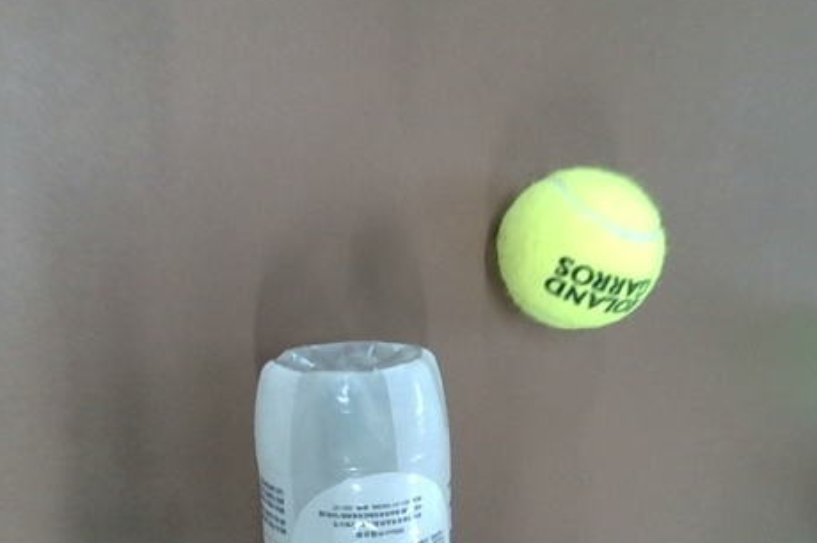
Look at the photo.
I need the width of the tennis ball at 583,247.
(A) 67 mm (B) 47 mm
A
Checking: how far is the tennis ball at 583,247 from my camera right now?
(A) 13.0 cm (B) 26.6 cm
B
